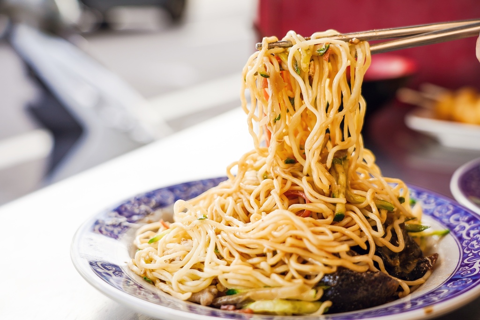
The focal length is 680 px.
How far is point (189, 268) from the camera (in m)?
0.380
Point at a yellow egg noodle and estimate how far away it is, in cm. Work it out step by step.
Location: (287, 186)
Opposite edges: (207, 303), (368, 47)
Span in pixels = sqrt((368 - 207)^2 + (303 - 47)^2) = 302 px
Actual span ≈ 17.5 cm
Depth = focal length * actual span / span in pixels = 680 * 17.5 / 302 = 39.4 cm
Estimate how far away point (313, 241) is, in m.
0.369
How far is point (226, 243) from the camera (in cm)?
38.5
